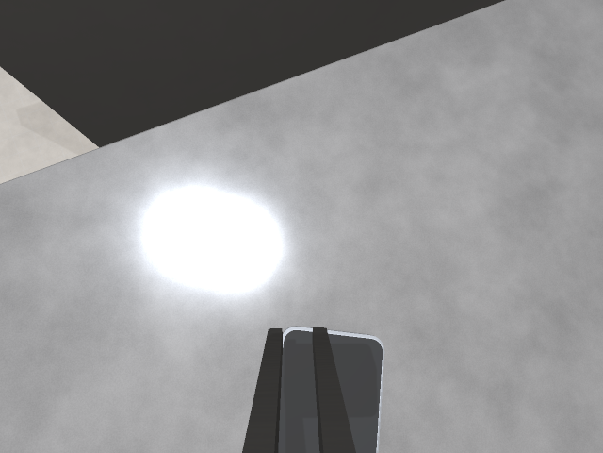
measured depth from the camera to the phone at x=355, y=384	20.0 cm
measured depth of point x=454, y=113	25.6 cm
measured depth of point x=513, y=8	28.4 cm
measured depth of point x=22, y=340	19.4 cm
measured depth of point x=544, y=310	23.0 cm
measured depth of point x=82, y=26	40.1 cm
